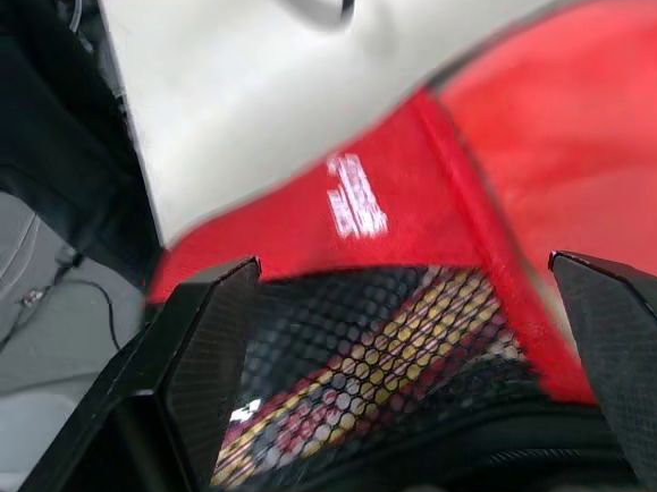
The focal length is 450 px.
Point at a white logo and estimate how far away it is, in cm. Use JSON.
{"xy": [359, 217], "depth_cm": 14.3}
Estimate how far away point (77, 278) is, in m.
0.955
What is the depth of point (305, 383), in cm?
12.1
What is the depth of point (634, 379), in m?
0.074
